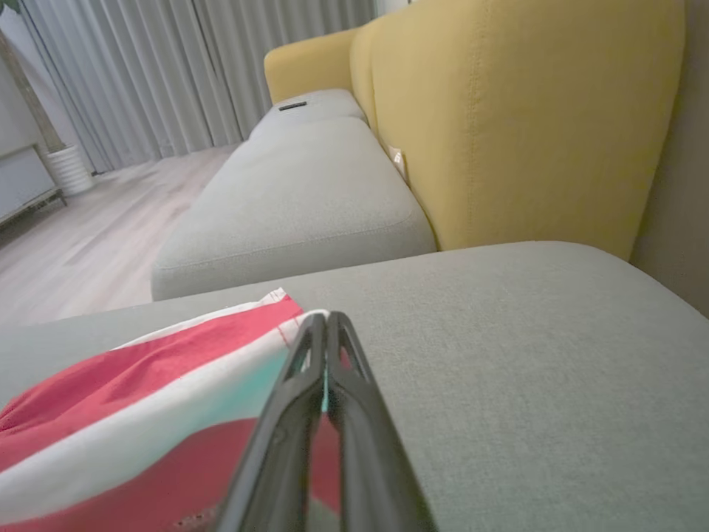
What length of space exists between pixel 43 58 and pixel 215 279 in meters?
4.131

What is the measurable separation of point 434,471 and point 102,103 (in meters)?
4.419

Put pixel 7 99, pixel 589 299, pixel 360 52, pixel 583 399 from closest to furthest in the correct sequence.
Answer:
1. pixel 583 399
2. pixel 589 299
3. pixel 360 52
4. pixel 7 99

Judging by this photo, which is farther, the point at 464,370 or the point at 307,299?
the point at 307,299

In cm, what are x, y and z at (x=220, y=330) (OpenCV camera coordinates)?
(-12.8, 6.2, 33.5)

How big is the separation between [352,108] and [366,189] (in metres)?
1.189

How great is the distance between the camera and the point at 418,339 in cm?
33.6

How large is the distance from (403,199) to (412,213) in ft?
0.164

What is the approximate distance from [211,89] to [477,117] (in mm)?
3627

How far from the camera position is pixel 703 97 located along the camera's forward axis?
1.650ft

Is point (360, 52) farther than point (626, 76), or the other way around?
point (360, 52)

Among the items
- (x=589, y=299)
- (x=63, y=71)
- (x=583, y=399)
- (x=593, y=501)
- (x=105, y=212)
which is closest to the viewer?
(x=593, y=501)

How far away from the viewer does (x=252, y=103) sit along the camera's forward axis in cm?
357.7

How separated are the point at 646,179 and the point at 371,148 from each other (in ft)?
2.133

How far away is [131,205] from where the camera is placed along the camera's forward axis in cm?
239.0

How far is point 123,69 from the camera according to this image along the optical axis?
331.0cm

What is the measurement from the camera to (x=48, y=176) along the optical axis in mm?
2603

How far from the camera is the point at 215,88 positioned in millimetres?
3467

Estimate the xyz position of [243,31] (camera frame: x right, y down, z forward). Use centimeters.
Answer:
(-99.1, -208.3, 328.6)

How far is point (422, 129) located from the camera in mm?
745

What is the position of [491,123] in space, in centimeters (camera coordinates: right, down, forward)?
(18.6, -19.4, 53.0)

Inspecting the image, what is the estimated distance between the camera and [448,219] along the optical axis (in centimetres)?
65.7

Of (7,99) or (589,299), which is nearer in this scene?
(589,299)
